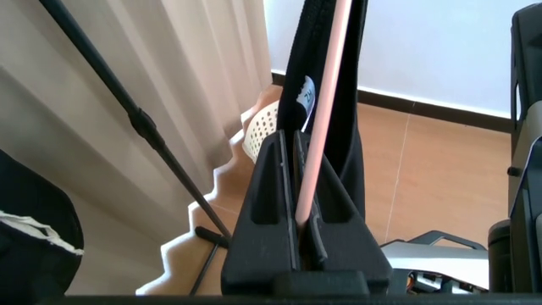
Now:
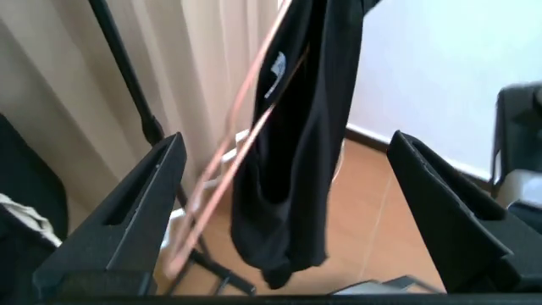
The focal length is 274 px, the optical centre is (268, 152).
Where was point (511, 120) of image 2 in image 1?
[529, 45]
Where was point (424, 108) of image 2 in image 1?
[433, 53]
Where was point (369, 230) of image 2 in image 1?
[390, 191]
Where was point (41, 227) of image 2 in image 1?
[46, 234]
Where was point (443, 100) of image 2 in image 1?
[453, 41]
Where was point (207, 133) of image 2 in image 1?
[209, 117]
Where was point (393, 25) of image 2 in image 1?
out of view
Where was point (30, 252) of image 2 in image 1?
[42, 259]
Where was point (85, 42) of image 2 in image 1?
[63, 43]
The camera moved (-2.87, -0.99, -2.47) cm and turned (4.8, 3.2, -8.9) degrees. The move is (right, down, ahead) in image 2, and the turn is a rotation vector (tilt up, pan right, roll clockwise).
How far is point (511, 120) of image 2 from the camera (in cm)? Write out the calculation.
Same point in image 1: (529, 45)
Lens distortion: small
With the camera's turn undone = (529, 45) rotated by (-4.8, -3.2, 8.9) degrees = (507, 112)
Parallax in y = 112 - 120 = -8 px, too small to triangulate
Depth by eye ≈ 40.5 cm
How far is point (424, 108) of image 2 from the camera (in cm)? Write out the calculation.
Same point in image 1: (433, 53)
Lens distortion: small
With the camera's turn undone = (433, 53) rotated by (-4.8, -3.2, 8.9) degrees = (420, 105)
Parallax in x = 420 - 424 = -4 px, too small to triangulate
Depth by eye ≈ 125.6 cm
